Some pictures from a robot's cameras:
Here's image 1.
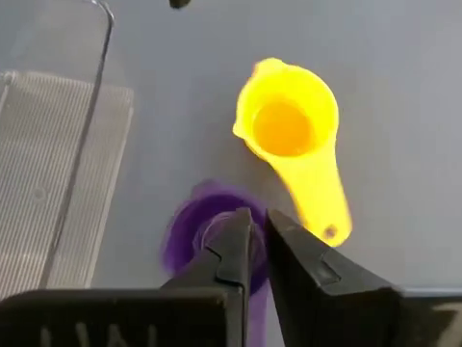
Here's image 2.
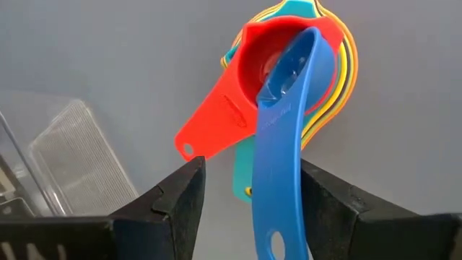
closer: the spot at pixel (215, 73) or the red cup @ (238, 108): red cup @ (238, 108)
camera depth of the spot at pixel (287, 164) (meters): 0.09
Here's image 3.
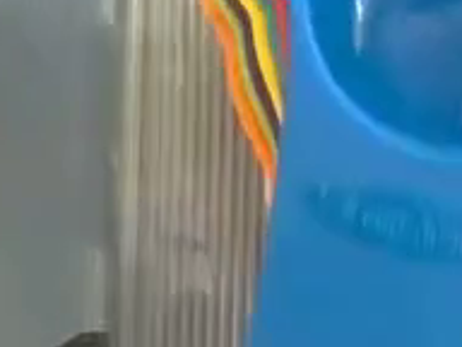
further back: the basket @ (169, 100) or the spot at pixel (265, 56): basket @ (169, 100)
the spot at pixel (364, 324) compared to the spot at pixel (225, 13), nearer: spot at pixel (364, 324)
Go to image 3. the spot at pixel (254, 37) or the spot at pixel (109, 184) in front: spot at pixel (254, 37)
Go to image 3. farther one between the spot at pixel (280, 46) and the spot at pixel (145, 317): spot at pixel (145, 317)
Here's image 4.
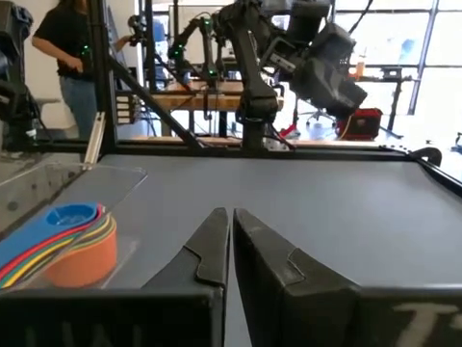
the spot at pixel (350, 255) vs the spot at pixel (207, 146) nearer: spot at pixel (350, 255)
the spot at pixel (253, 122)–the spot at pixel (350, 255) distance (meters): 0.43
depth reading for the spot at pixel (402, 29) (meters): 3.16
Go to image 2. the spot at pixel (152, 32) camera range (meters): 0.25
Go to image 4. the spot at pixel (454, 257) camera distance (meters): 0.39
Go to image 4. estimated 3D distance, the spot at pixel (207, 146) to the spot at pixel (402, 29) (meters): 3.23
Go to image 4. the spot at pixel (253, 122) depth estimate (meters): 0.75
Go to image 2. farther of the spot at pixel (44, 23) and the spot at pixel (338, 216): spot at pixel (44, 23)
